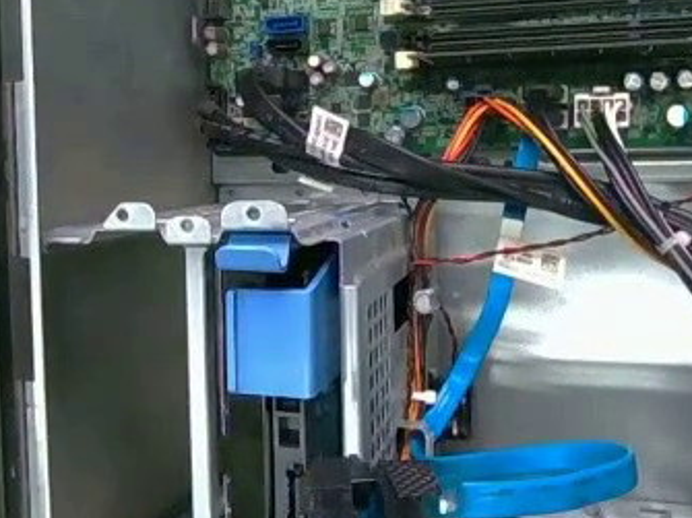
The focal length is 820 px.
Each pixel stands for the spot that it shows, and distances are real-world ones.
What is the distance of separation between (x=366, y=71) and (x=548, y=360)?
13.9 centimetres

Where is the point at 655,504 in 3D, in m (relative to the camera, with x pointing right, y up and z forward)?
(0.123, -0.097, 0.340)

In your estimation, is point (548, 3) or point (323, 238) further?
point (548, 3)

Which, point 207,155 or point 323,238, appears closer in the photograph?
point 323,238

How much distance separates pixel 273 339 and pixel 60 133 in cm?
8.7

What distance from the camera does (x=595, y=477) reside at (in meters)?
0.185

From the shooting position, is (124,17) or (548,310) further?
(548,310)

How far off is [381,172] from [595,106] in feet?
0.266

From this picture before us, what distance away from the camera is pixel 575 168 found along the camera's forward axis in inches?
10.29

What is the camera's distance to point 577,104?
288 mm

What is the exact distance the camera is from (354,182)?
0.901 ft

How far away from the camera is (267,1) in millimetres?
334

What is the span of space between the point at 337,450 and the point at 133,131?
13.4cm

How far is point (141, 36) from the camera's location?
280 mm

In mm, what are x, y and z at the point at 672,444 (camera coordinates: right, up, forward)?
(128, -72, 335)

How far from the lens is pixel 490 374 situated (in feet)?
1.150

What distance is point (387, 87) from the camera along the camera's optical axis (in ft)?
1.069
